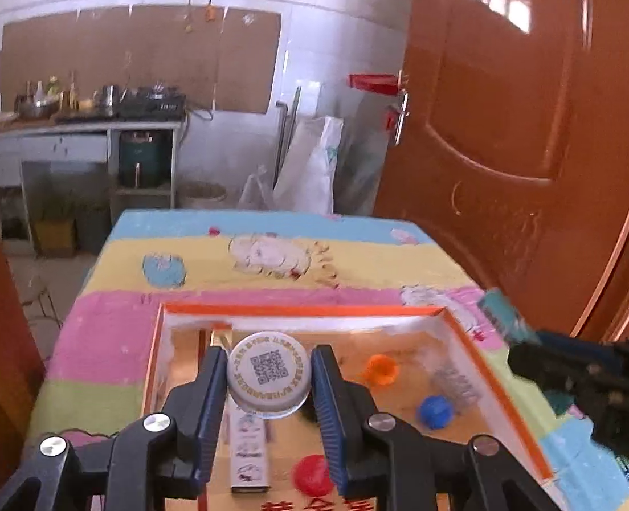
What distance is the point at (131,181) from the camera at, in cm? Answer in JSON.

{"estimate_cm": 157.8}

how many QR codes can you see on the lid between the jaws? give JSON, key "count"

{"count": 1}

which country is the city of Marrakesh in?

Marrakesh is in Morocco.

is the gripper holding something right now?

Yes, it is.

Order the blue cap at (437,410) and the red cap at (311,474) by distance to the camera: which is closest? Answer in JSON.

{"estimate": "red cap"}

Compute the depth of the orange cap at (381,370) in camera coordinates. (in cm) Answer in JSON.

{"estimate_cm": 29.8}

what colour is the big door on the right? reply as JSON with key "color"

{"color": "brown"}

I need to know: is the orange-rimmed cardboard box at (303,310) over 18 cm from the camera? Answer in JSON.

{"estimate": true}

